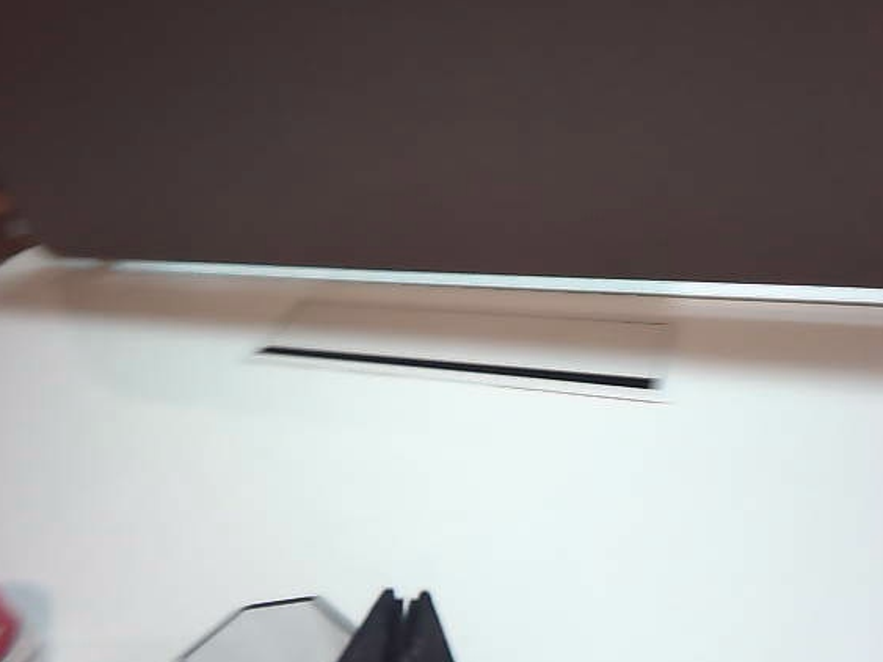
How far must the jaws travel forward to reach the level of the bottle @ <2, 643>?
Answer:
17.1 centimeters
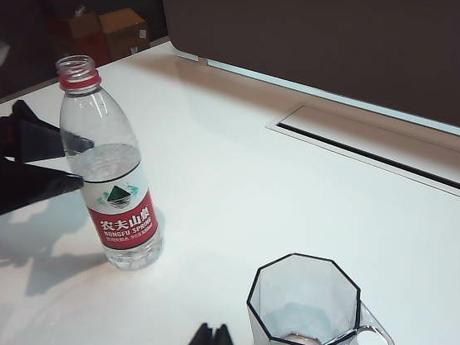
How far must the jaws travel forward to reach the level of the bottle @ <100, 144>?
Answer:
22.1 centimeters
